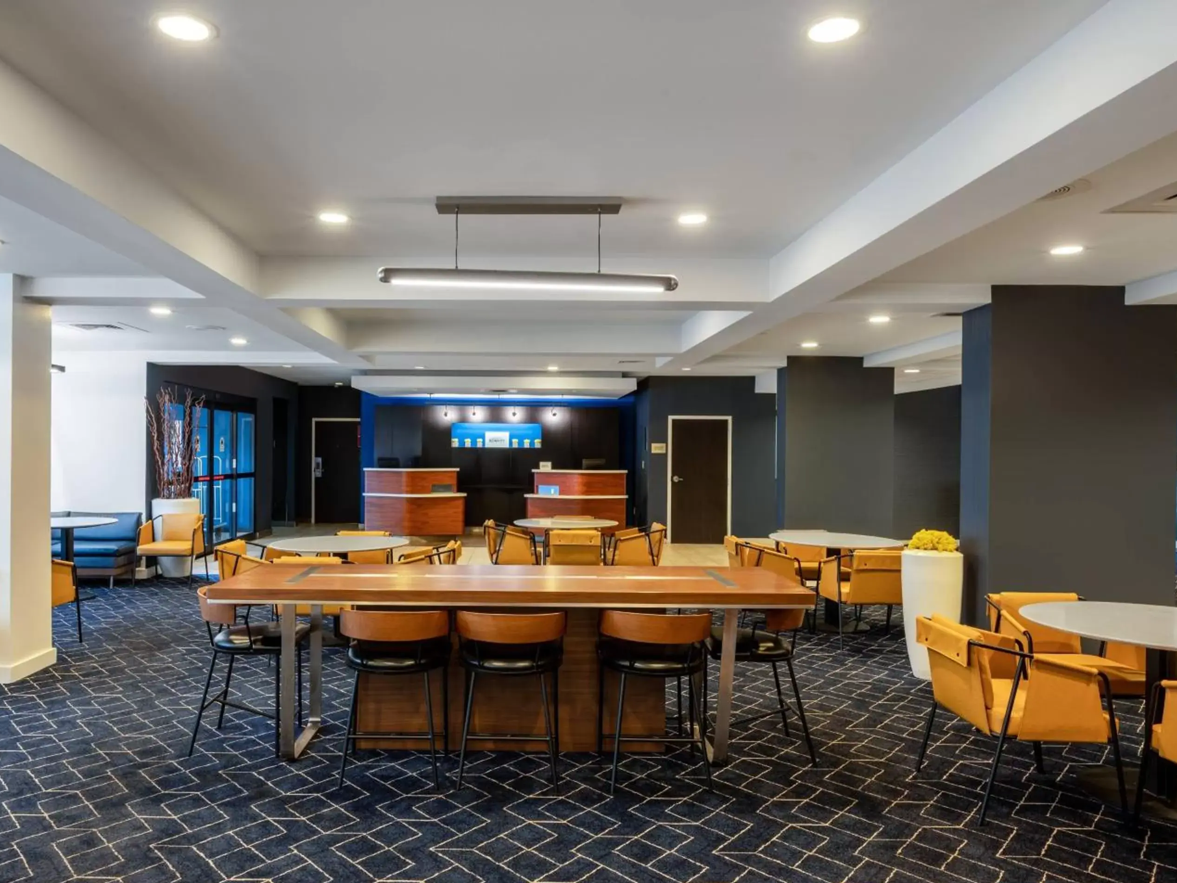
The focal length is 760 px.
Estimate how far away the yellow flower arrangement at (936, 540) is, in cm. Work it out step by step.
Endpoints: (910, 538), (959, 543)
Actual size ≈ 38.0 cm
Size in pixels = √((959 - 910)² + (543 - 538)²) = 49 px
Distance = focal length × actual size / size in pixels = 760 × 38.0 / 49 = 589.4 cm
